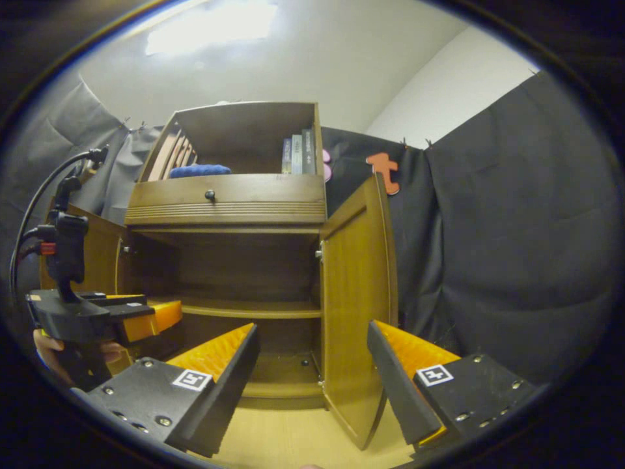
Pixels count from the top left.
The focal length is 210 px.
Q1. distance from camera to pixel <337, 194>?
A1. It's 1.071 m away.

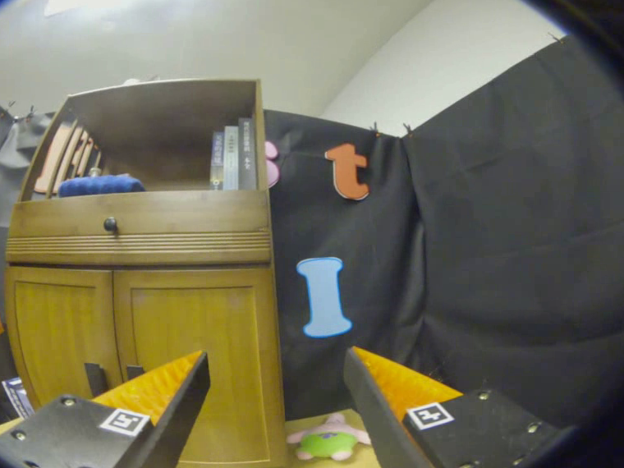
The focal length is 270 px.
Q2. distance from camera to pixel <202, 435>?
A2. It's 0.297 m away.

